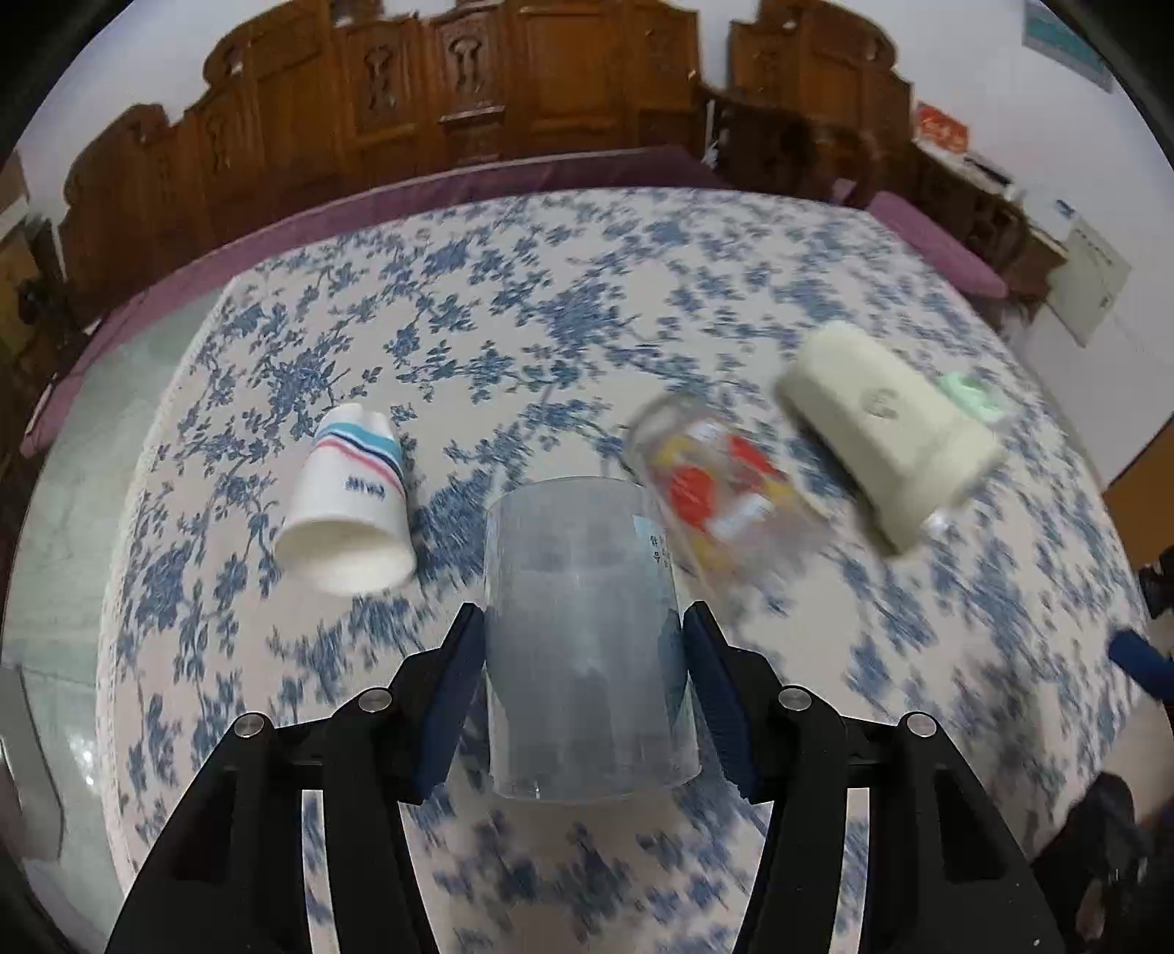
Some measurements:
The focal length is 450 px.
Let's figure out how wide the translucent plastic cup located at <585, 660> is. Report lengths in m. A rough figure will do. Answer: About 0.05 metres, judging by the image.
What's the distance to the white paper cup located at <344, 538> from the camera position, in m? A rough figure will do. Answer: 0.19 metres from the camera.
